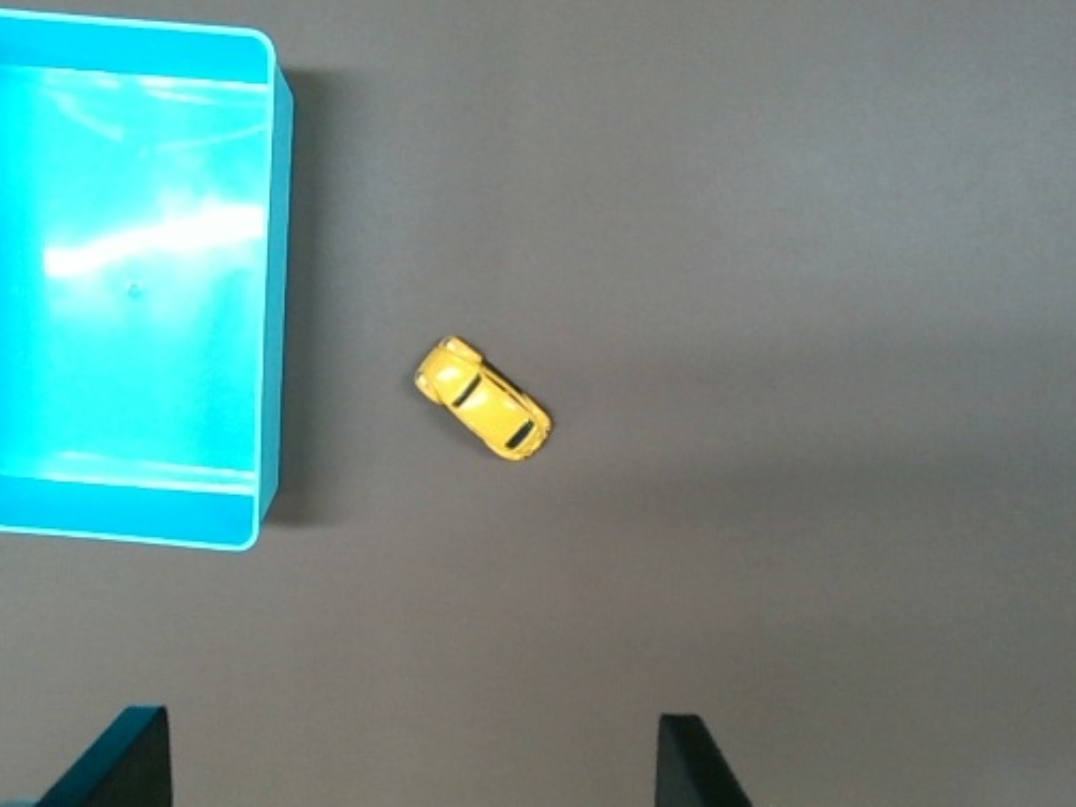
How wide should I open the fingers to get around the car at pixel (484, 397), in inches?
1.7 inches.

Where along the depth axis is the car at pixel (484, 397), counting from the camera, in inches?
23.4 inches.

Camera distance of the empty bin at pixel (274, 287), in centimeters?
55.8 centimeters.

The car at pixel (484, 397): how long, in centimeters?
10.5 centimeters.

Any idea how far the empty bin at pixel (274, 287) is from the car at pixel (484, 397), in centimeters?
16.3 centimeters.

